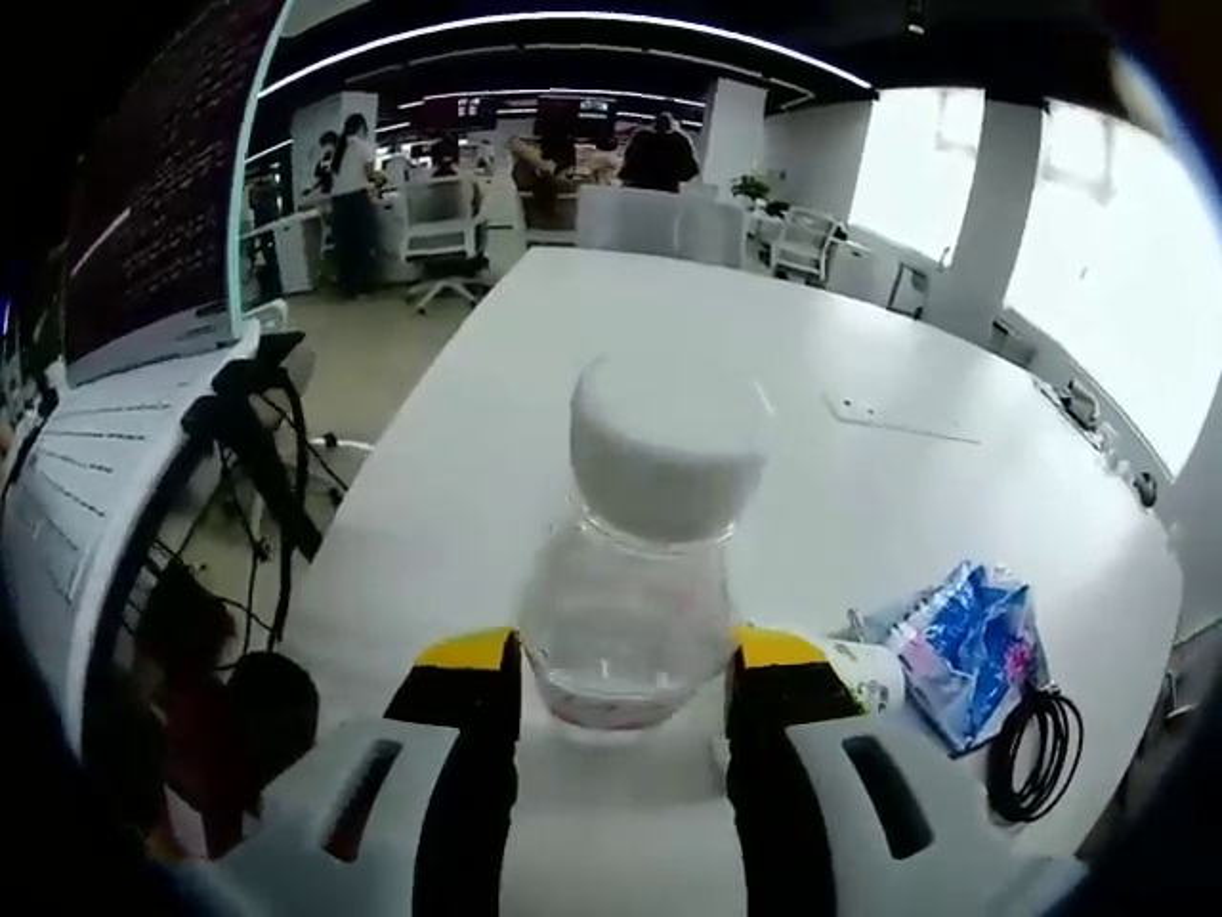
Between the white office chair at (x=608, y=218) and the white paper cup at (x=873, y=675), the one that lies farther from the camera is the white office chair.
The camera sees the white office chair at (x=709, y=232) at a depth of 87.5 cm.
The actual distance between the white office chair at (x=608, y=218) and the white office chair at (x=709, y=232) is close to 25.1 cm.
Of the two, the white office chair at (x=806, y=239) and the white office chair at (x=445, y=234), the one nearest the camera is the white office chair at (x=445, y=234).
